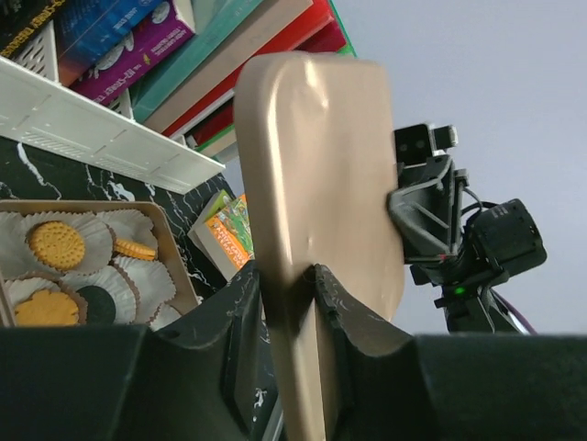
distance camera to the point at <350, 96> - 18.4 cm.
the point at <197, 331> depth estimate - 7.5 cm.
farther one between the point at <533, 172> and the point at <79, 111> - The point at <533, 172>.
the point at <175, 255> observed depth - 41.3 cm.
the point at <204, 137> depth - 46.3 cm.
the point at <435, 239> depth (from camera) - 28.5 cm.
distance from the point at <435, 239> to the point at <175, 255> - 28.2 cm.
